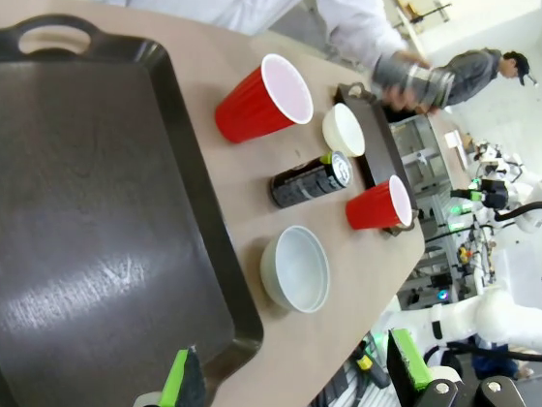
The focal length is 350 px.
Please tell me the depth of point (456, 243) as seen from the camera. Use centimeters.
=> 160.2 cm from the camera.
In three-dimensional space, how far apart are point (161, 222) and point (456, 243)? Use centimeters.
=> About 163.3 cm, straight-line.
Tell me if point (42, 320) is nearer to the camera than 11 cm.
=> No
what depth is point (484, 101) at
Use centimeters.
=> Its depth is about 222.6 cm.
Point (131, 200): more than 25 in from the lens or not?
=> No
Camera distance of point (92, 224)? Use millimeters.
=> Roughly 306 mm from the viewpoint.
